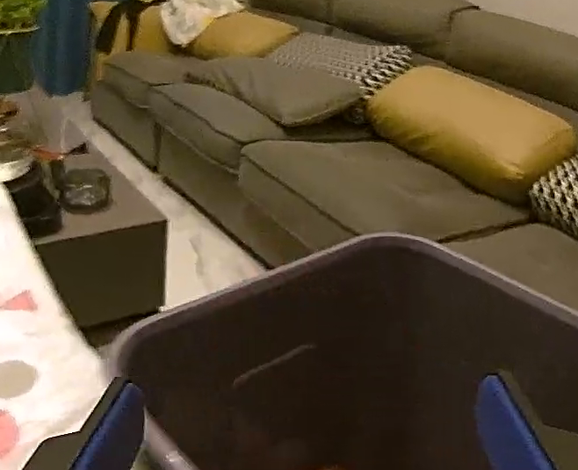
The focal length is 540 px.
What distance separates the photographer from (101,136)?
2.413m

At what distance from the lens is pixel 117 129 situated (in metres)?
2.305

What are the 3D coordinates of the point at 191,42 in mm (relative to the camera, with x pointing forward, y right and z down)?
(2357, -460, -895)

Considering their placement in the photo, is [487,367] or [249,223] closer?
[487,367]

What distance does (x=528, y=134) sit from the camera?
1.362 metres

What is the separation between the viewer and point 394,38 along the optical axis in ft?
6.423

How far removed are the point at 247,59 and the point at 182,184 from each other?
20.56 inches

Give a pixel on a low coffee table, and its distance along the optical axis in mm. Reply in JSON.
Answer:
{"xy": [107, 224], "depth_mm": 905}

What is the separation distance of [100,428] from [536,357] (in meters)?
0.276

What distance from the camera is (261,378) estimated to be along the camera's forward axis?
1.021 feet

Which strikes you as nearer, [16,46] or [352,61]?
[16,46]

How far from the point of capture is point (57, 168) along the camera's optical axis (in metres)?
1.063

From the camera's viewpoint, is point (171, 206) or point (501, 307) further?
point (171, 206)

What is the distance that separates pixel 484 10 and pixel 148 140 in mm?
1366

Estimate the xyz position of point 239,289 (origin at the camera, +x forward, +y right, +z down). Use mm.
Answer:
(285, -27, 29)

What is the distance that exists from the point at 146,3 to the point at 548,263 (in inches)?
89.19

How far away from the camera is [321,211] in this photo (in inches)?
49.51

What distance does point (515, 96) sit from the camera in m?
1.637
